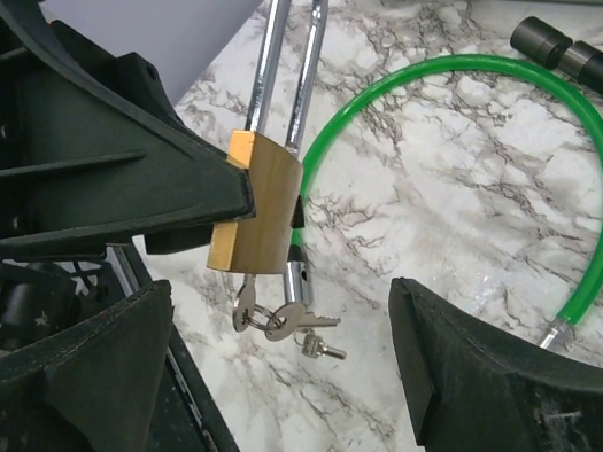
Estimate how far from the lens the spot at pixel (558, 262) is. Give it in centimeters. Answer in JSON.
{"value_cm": 30.5}

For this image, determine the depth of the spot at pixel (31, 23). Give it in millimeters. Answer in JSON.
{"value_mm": 144}

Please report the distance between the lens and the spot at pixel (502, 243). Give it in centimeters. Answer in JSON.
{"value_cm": 33.1}

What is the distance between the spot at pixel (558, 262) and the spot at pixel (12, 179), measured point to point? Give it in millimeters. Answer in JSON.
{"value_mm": 316}

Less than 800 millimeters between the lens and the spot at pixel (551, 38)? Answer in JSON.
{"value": true}

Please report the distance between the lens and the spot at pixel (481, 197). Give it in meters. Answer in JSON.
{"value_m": 0.353}

